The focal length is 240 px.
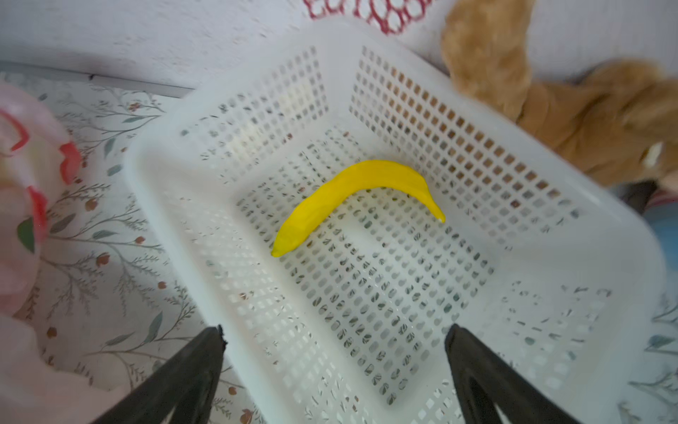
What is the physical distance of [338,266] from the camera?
0.262 m

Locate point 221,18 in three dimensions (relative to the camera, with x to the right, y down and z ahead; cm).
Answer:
(-14.3, -21.9, 29.4)

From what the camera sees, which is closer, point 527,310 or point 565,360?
point 565,360

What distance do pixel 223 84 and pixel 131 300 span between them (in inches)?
9.31

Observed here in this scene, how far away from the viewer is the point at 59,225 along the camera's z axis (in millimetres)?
289

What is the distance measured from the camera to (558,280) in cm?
20.5

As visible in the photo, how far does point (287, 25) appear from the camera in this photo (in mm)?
288

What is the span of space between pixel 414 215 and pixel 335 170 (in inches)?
4.37

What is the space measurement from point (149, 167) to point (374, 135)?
241 millimetres

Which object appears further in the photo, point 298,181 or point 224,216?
point 298,181

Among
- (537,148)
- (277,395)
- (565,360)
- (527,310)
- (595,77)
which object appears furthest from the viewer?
(595,77)

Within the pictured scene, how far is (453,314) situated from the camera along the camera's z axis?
0.247 metres

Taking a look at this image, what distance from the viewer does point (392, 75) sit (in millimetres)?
250

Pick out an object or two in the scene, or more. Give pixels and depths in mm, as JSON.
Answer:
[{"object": "white perforated basket", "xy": [256, 103], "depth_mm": 254}, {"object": "curved banana", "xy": [343, 185], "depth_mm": 279}]

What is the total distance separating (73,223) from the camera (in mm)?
289

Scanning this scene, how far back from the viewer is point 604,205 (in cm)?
17.6

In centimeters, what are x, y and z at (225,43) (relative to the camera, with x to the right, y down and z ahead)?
(-15.2, -20.8, 32.2)

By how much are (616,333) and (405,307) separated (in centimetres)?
14.7
